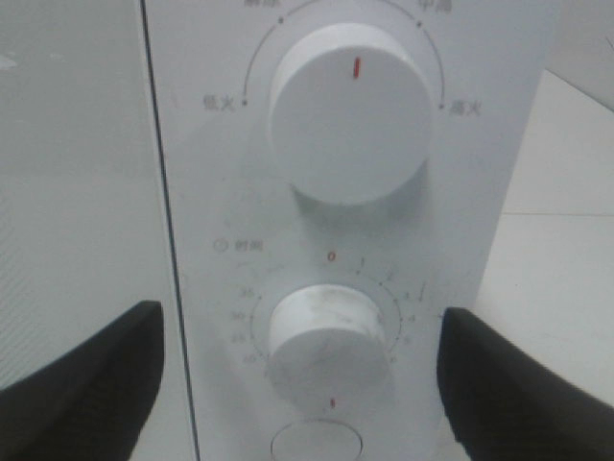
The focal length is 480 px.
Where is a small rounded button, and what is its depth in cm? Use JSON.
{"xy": [318, 444], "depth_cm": 18.3}
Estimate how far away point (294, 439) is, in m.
0.181
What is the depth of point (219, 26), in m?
0.108
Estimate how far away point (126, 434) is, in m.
0.096
